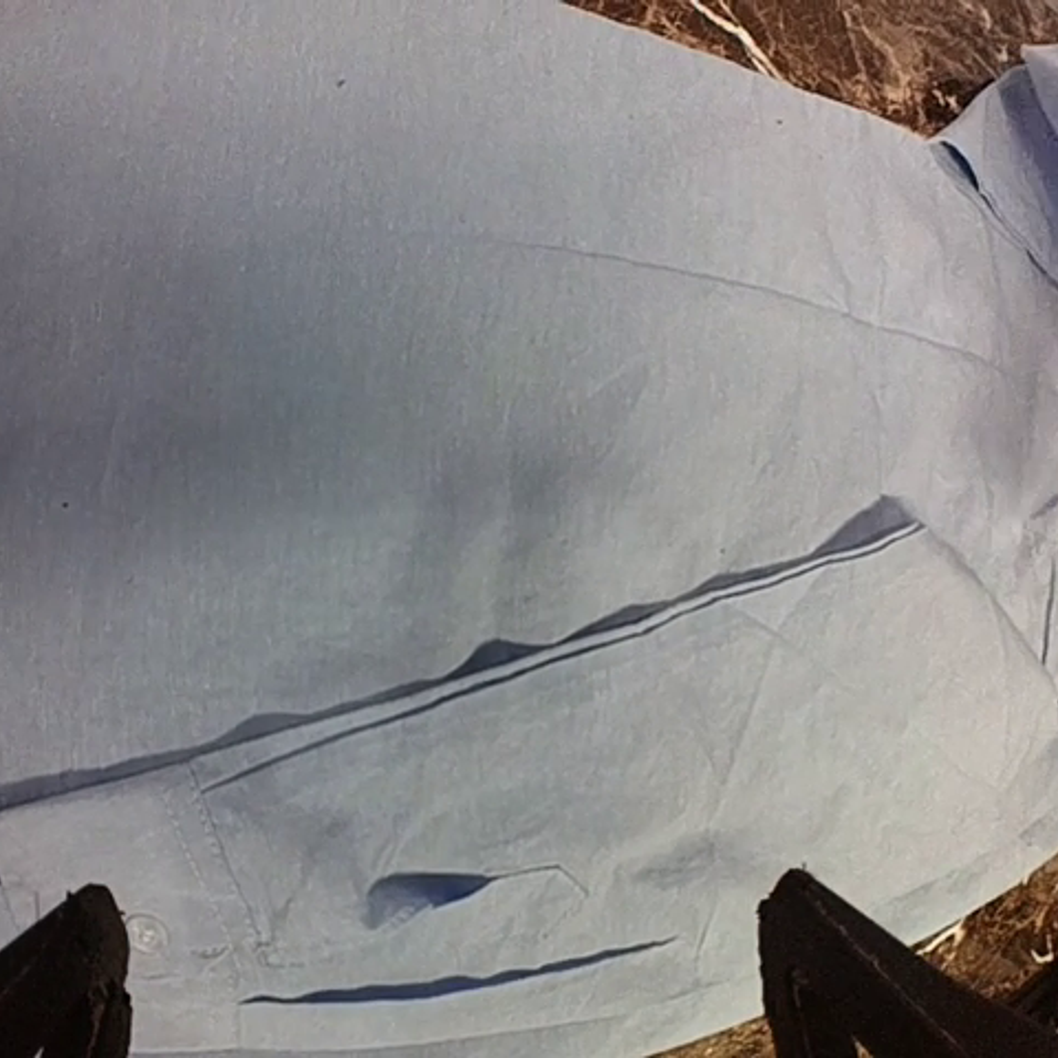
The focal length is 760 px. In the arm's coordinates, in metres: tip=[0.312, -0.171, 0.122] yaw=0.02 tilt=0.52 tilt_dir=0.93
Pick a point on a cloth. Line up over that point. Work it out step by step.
Cloth: pixel (450, 490)
Where the gripper would land: (315, 742)
Error right in the picture ≈ 0.037 m
Error up in the picture ≈ 0.063 m
Picture right, in the arm's axes = (cos(yaw), sin(yaw)) = (cos(0.02), sin(0.02)) = (1.000, 0.020)
Picture up, in the arm's axes = (-sin(yaw), cos(yaw)) = (-0.020, 1.000)
Move = error right × picture right + error up × picture up = 0.037 × (1.000, 0.020) + 0.063 × (-0.020, 1.000) = (0.036, 0.064) m
Goal = tip + move = (0.312, -0.171) + (0.036, 0.064) = (0.348, -0.107) m
Distance to move = √(0.036² + 0.064²) = 0.073 m
Already lined up (within 0.02 m)? 0.073 ≥ 0.02, so no
